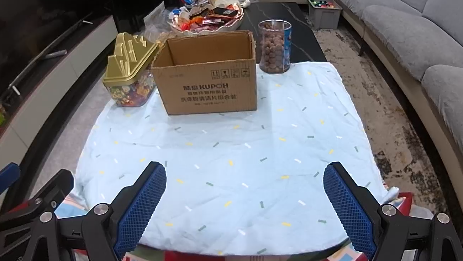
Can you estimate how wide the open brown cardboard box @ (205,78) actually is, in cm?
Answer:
23.1 centimeters
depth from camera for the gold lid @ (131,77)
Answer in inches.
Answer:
20.8 inches
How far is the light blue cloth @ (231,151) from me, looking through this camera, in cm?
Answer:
45.8 centimeters
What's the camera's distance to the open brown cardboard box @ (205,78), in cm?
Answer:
47.1 centimeters
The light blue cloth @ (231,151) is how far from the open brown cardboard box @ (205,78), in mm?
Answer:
167 millimeters
